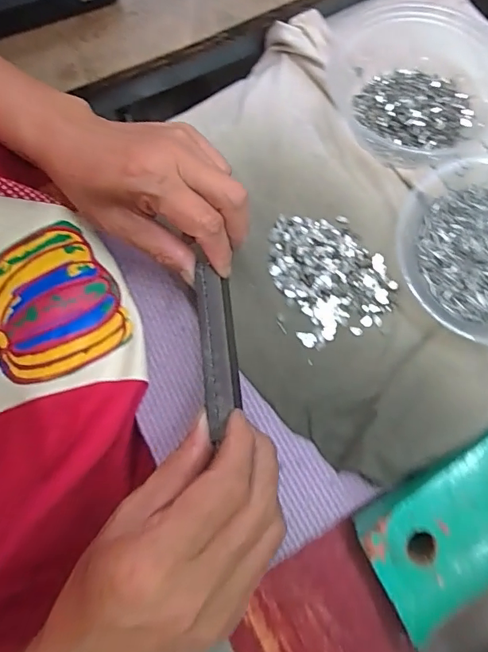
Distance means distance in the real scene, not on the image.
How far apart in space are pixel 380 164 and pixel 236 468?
0.757 ft

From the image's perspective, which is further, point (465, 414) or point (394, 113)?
point (394, 113)

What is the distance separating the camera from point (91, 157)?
0.242 metres

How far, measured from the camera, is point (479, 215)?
0.896 feet

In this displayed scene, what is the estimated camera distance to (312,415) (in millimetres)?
300

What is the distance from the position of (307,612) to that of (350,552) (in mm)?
38

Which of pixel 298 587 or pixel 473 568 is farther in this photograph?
pixel 298 587

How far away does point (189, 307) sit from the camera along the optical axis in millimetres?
332

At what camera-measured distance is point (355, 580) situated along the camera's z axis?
0.297m

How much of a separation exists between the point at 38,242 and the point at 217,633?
216 millimetres

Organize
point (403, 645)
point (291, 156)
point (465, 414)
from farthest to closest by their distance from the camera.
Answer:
point (291, 156), point (403, 645), point (465, 414)

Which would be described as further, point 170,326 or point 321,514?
point 170,326

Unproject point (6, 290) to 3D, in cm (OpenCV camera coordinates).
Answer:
(-12.4, -2.5, 27.2)

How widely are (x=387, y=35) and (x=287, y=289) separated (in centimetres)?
21.7

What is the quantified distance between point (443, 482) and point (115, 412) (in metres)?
0.199

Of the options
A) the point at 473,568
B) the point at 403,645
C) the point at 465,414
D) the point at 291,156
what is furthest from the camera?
the point at 291,156

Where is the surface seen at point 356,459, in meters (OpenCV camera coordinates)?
(0.068, 0.072, 0.277)

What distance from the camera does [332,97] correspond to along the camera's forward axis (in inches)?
13.04

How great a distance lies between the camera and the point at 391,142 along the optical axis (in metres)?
0.316

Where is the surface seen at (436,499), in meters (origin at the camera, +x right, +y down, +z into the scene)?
(0.101, 0.085, 0.244)

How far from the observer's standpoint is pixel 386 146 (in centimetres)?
31.7

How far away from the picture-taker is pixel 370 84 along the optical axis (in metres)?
0.323

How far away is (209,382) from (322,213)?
143mm
